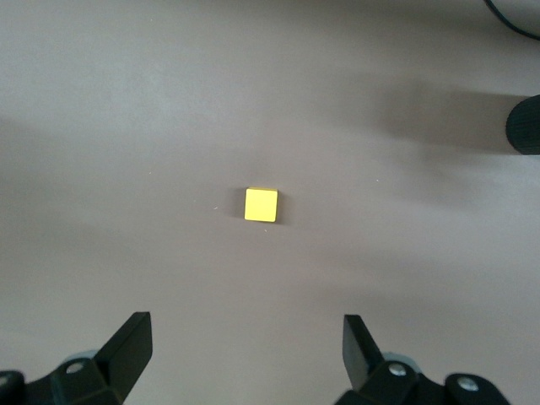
The black cylinder @ (522, 124) sits 49.9 cm from the camera.
The yellow block @ (261, 205) sits 52.5 cm from the camera.
The point at (154, 133) sits 56.2 cm from the camera.
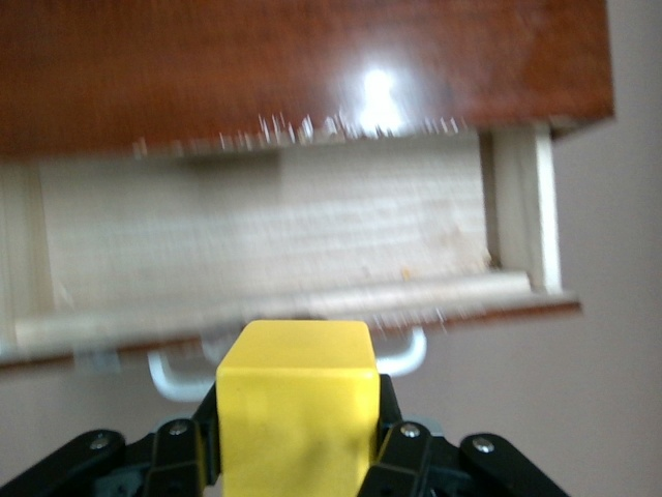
The yellow block @ (298, 399) sits 12.1 cm from the camera.
The handle @ (405, 362) sits 25.2 cm from the camera.
The drawer @ (269, 243) sits 26.7 cm from the camera.
